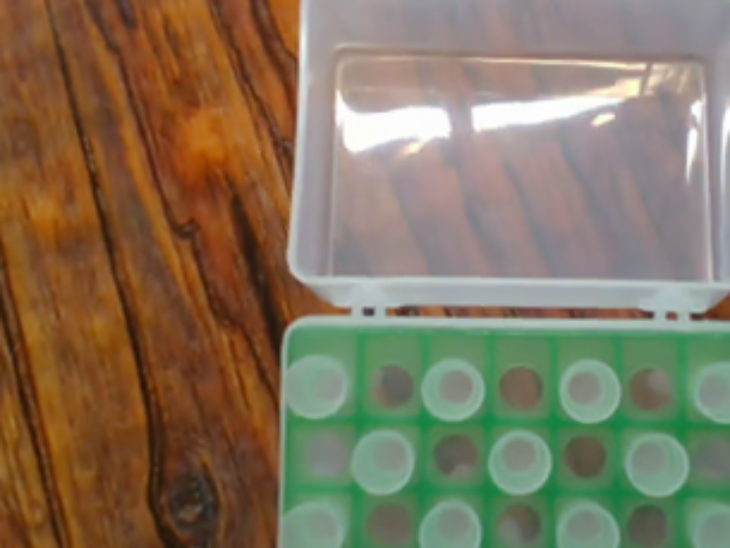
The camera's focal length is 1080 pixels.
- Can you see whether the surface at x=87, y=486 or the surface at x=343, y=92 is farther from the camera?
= surface at x=87, y=486
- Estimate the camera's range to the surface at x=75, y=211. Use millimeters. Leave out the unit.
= 433
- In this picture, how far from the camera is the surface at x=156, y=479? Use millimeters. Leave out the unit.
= 423
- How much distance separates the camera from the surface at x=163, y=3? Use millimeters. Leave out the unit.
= 434
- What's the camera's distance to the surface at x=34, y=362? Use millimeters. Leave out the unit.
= 430
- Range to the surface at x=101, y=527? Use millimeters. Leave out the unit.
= 423
